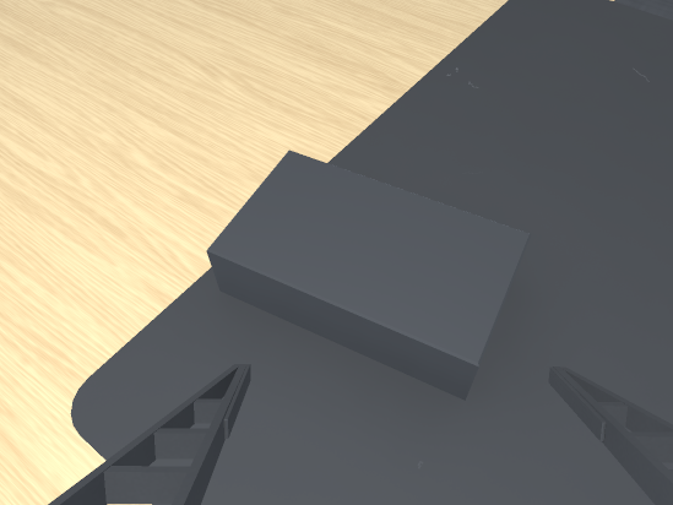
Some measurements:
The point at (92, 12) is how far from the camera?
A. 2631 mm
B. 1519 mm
B.
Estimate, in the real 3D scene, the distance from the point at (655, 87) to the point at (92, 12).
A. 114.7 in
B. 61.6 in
B.
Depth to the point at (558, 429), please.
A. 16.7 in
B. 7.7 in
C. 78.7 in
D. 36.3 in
B.
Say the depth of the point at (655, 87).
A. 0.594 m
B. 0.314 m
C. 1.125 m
B.
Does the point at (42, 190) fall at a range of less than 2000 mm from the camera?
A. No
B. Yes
B.
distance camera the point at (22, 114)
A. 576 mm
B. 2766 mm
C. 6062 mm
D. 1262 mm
D.
